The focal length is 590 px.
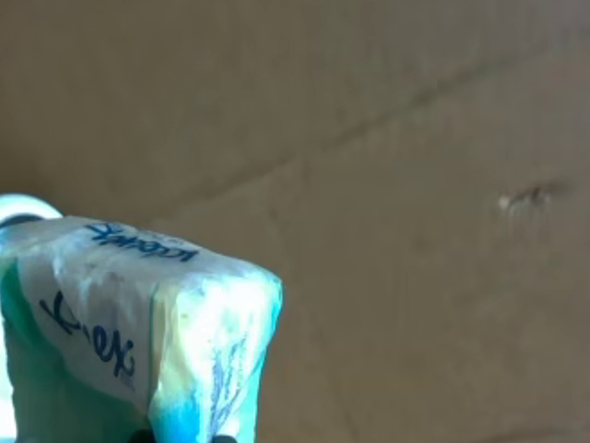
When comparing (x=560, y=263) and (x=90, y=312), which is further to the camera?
(x=560, y=263)

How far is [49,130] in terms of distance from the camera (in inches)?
9.21

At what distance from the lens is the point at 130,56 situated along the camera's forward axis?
0.704ft

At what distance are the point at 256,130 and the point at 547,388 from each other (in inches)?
5.55

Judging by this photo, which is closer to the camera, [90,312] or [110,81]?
[90,312]

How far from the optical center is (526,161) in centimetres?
19.7

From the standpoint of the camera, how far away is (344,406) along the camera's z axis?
25.1 cm

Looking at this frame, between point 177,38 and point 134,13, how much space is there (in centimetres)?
1.9

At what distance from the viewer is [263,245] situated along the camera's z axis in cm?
23.1

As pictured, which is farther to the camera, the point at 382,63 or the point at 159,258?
the point at 382,63

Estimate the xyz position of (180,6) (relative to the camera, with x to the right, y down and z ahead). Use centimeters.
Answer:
(-4.0, -7.5, 20.4)

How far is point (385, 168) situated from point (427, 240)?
1.17 inches

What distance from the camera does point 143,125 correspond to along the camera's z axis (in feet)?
0.735

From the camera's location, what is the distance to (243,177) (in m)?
0.222

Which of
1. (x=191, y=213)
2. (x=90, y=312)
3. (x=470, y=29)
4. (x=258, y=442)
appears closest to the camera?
(x=90, y=312)

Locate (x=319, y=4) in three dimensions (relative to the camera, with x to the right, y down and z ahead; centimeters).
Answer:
(0.7, -6.9, 19.3)

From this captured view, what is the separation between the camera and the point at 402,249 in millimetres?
218

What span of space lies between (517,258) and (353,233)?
5.5 cm

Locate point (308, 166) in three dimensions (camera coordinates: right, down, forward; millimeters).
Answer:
(4, -20, 215)

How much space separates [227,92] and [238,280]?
0.134 meters

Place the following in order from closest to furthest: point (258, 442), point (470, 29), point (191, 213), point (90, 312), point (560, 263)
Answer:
point (90, 312) < point (470, 29) < point (560, 263) < point (191, 213) < point (258, 442)

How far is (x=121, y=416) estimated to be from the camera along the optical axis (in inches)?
3.54

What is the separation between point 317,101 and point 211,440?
0.141 meters
